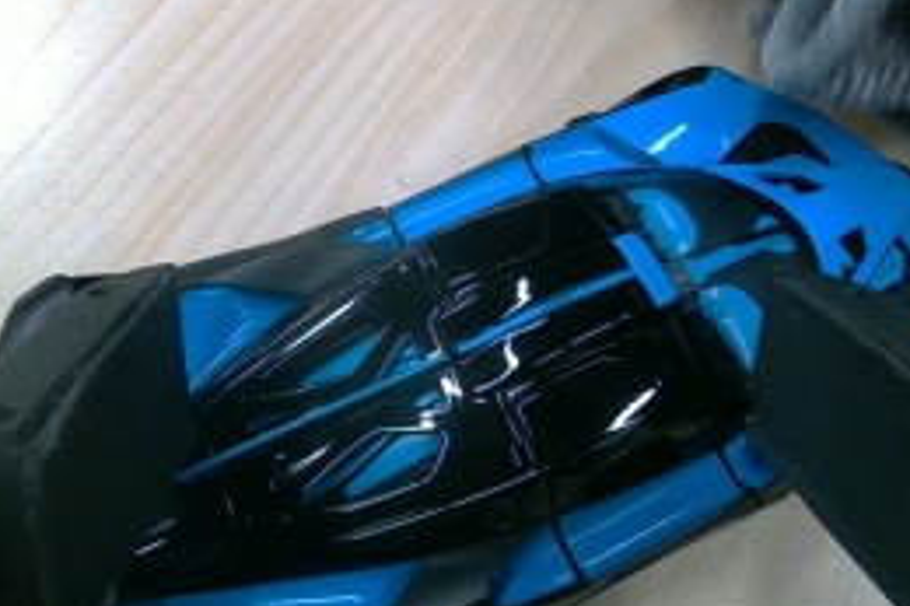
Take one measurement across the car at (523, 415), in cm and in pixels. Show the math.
Real size ~ 6.1 cm
Edge pixels: (434, 187), (591, 588)
Apparent size = sqrt((591 - 434)**2 + (588 - 187)**2) = 431 px
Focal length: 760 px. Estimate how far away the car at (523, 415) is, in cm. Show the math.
Distance = focal length * real size / apparent size = 760 * 6.1 / 431 = 10.8 cm
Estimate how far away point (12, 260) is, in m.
0.145
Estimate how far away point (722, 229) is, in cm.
11.6
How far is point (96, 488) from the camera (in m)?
0.069
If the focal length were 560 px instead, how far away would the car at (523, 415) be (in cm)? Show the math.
Distance = focal length * real size / apparent size = 560 * 6.1 / 431 = 7.9 cm
